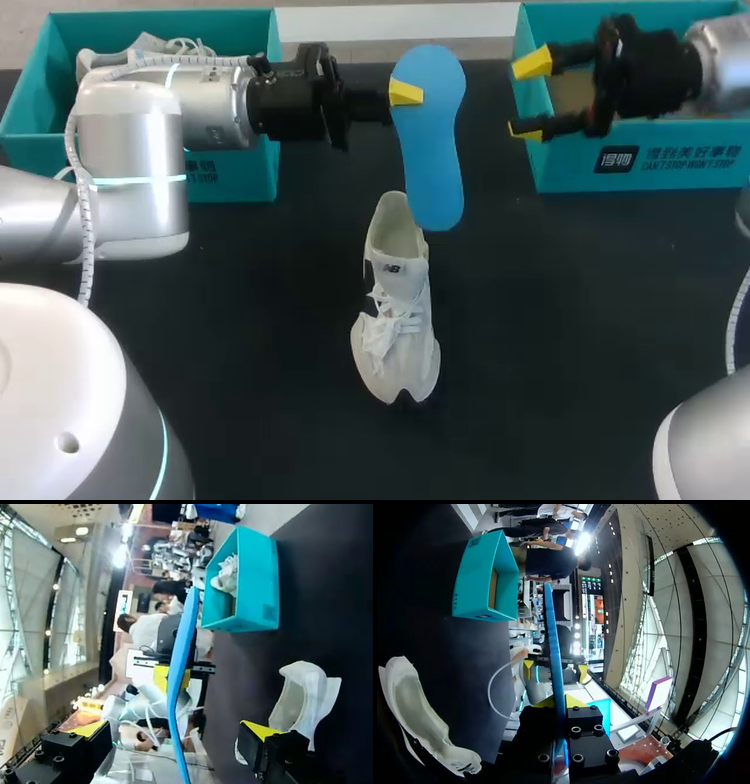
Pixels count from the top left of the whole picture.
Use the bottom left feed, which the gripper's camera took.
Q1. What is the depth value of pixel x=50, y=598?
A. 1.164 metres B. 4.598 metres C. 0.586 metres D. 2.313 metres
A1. B

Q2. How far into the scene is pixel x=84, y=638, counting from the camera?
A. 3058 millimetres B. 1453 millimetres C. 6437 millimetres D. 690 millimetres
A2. C

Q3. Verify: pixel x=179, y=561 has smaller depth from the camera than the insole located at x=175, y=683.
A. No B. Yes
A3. A

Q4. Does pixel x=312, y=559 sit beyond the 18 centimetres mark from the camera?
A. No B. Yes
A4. B

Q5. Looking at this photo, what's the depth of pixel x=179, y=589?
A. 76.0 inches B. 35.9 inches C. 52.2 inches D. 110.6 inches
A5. A

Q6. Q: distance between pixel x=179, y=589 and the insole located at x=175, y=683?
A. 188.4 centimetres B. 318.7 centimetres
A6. A

